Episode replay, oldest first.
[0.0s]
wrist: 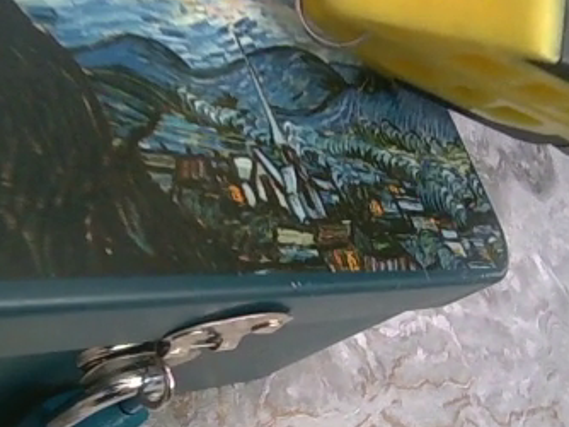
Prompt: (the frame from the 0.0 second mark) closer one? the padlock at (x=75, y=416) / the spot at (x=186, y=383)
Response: The padlock at (x=75, y=416).

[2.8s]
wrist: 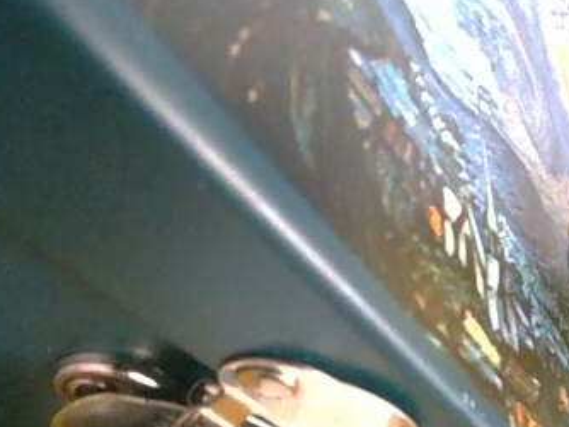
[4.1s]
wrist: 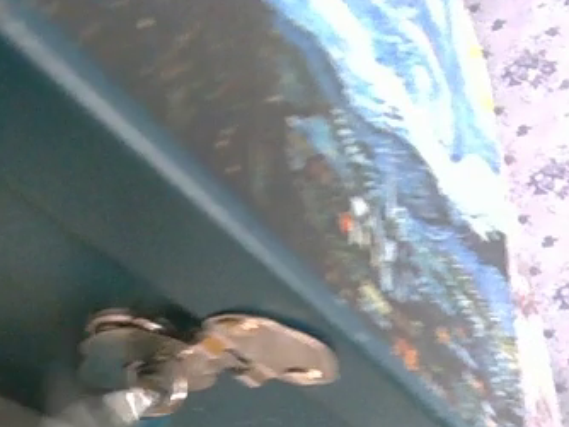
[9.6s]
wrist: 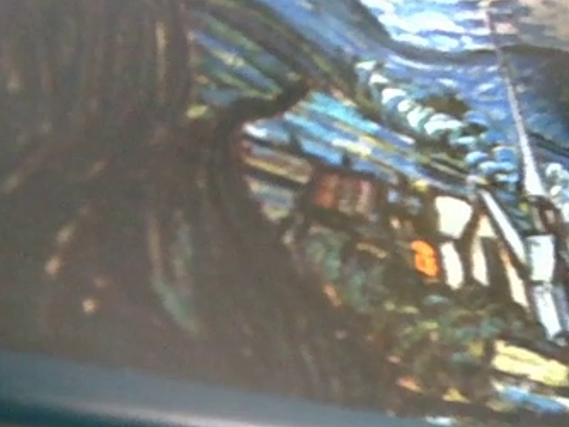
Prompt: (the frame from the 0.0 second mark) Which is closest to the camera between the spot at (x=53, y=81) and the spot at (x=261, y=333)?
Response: The spot at (x=53, y=81).

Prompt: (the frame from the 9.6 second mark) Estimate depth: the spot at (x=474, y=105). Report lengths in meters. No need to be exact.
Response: 0.07 m.

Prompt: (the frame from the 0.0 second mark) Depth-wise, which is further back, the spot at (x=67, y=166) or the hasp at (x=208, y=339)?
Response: The hasp at (x=208, y=339).

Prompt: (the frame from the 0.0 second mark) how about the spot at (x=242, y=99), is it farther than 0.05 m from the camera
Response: Yep.

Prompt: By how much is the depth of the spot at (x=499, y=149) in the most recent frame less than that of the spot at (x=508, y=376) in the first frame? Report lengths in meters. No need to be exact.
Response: 0.23 m.

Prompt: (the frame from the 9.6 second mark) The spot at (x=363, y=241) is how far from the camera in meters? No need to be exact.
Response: 0.05 m.

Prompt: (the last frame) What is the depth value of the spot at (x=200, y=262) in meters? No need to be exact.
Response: 0.05 m.

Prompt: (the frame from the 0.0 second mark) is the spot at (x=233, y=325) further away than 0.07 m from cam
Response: Yep.

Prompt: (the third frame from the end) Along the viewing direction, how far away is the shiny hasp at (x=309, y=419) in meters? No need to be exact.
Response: 0.06 m.

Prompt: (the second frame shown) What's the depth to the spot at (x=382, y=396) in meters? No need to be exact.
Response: 0.05 m.

